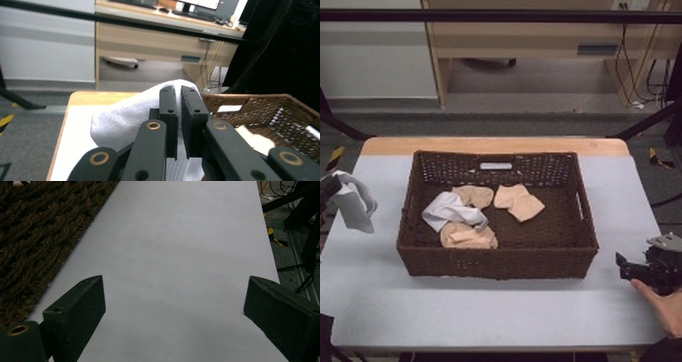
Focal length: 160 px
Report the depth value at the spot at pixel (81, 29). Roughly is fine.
4 feet

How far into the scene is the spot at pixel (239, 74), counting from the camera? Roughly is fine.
5 feet

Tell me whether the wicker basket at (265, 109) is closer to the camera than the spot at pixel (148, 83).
Yes

